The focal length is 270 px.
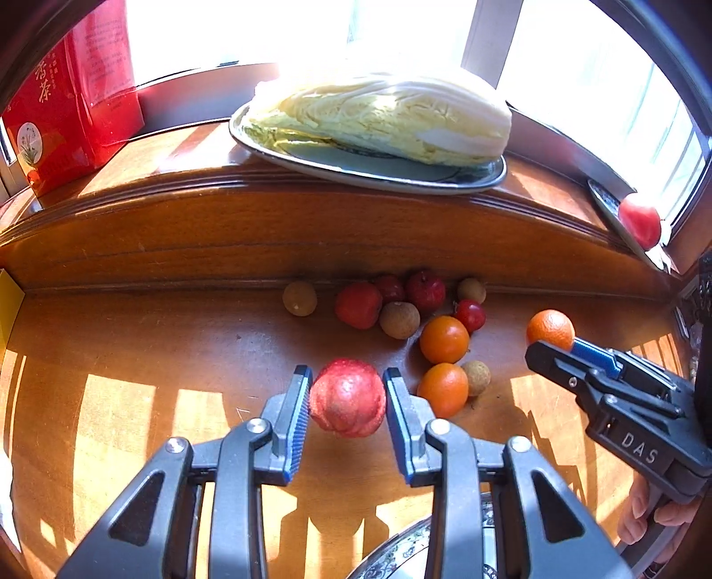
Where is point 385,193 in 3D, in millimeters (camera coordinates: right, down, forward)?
(23, -63, 146)

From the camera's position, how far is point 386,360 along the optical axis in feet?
0.602

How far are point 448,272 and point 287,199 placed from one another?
5.34 inches

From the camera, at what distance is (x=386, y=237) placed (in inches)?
6.80

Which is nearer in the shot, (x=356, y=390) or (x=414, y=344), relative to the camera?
(x=356, y=390)

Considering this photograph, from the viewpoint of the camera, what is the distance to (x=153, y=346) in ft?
0.546

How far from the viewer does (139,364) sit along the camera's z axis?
157 mm

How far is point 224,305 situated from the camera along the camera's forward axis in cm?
19.2

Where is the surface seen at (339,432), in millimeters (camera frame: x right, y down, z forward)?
(-2, 50, 99)

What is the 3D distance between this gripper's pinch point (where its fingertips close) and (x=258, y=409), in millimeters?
67

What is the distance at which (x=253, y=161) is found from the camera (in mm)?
135

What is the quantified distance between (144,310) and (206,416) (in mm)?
106

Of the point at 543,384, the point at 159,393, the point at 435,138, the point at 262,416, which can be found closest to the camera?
the point at 262,416

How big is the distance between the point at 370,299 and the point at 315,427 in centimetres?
8.8

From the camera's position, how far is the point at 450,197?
151mm

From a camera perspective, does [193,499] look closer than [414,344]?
Yes

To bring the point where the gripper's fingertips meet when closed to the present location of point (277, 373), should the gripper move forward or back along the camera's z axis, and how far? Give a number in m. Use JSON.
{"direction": "forward", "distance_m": 0.040}

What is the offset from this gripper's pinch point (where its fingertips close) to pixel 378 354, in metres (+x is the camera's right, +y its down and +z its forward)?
(0.024, 0.000, 0.054)

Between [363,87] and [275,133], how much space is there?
57mm

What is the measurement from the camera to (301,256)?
0.601ft

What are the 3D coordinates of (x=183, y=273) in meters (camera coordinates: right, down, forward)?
(-0.126, -0.024, 0.186)

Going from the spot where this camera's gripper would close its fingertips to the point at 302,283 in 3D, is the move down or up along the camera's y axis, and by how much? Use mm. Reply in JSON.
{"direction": "up", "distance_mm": 49}

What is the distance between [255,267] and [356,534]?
19.1 centimetres

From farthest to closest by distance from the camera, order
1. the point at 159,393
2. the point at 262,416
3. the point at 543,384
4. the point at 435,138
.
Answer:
the point at 543,384
the point at 159,393
the point at 435,138
the point at 262,416

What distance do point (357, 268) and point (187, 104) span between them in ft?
0.771

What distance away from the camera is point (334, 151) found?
0.448 feet

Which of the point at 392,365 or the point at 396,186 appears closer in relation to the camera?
the point at 396,186
